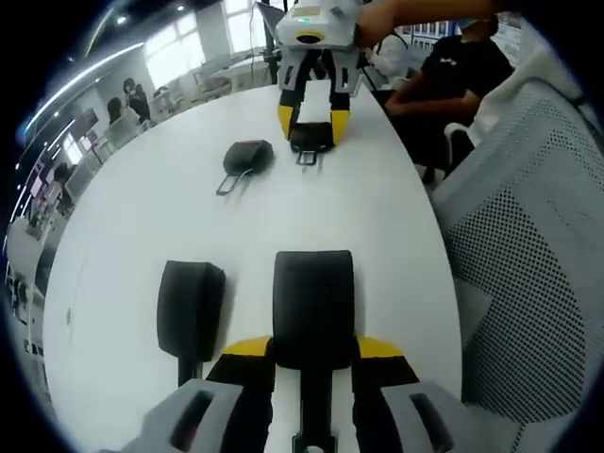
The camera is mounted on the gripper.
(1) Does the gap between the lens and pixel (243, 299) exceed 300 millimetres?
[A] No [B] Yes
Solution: A
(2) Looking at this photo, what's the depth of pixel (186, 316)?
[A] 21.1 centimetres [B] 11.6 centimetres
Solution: B
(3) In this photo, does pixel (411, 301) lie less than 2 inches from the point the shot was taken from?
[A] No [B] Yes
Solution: A
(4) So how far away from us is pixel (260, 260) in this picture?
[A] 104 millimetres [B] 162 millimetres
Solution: B
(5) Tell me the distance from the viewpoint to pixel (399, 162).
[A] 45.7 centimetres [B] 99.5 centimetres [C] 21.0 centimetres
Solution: C
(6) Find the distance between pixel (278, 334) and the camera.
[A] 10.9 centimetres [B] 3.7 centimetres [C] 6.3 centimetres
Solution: A
